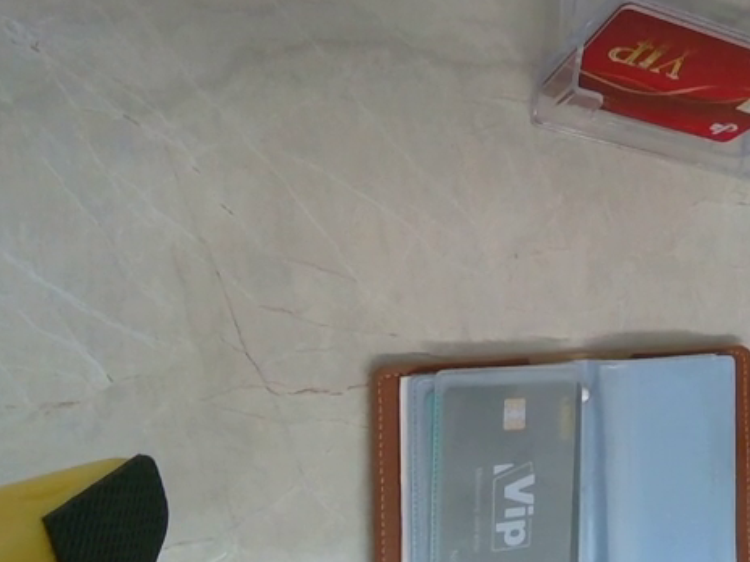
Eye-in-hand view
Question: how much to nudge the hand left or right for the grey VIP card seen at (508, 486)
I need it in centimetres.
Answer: Right 1.3 centimetres

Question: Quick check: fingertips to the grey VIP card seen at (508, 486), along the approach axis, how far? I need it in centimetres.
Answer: 9.7 centimetres

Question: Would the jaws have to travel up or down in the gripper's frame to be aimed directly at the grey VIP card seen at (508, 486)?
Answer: Down

